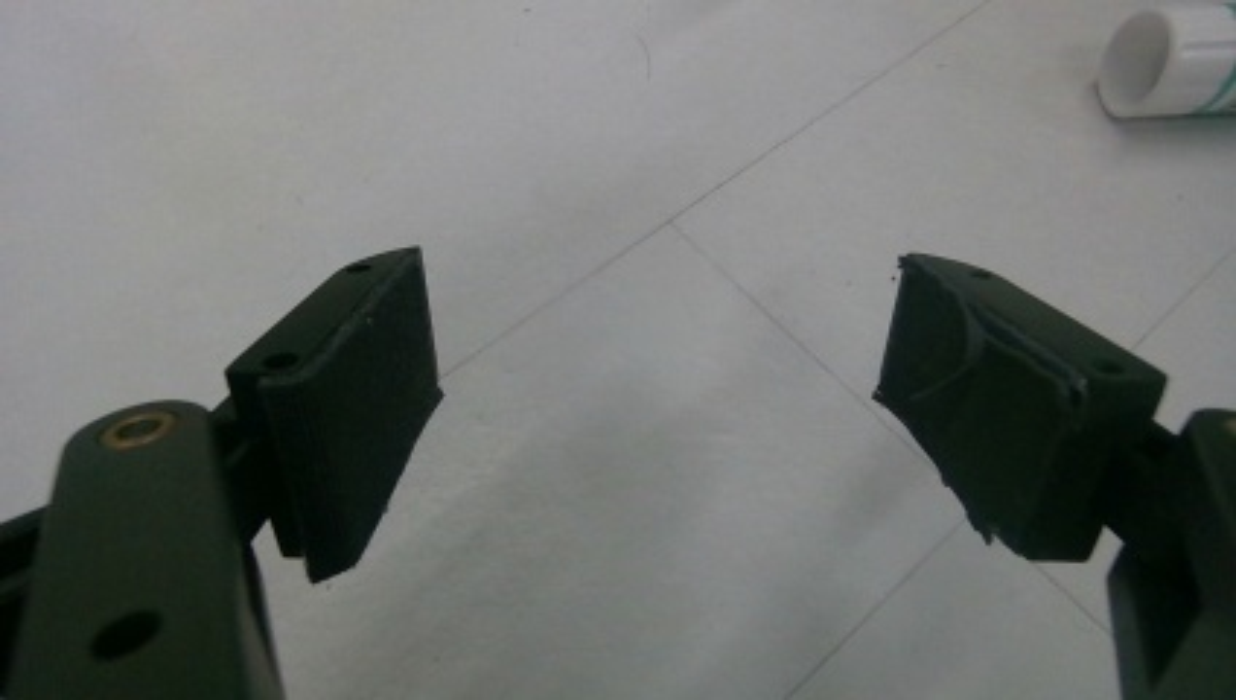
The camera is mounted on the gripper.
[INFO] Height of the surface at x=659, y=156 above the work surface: 0 inches
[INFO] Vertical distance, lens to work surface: 5 inches
